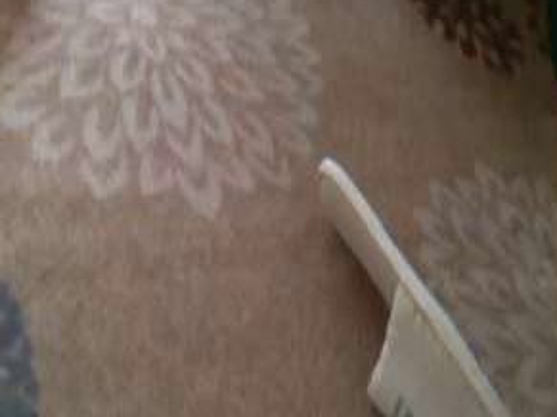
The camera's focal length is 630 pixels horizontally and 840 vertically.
Along the camera's viewing axis, the surface at <48, 205> is 50.1 cm out.
The 3D distance between the surface at <529, 25> and the surface at <129, 297> comes to 82.6 cm.
Along the optical axis, the surface at <529, 25> is offset behind the surface at <437, 331> by 57.7 cm.
Of the surface at <550, 282> and the surface at <525, 35>, the camera is farther from the surface at <525, 35>.
The z-distance from the camera to the surface at <469, 243> is 69.4 cm.
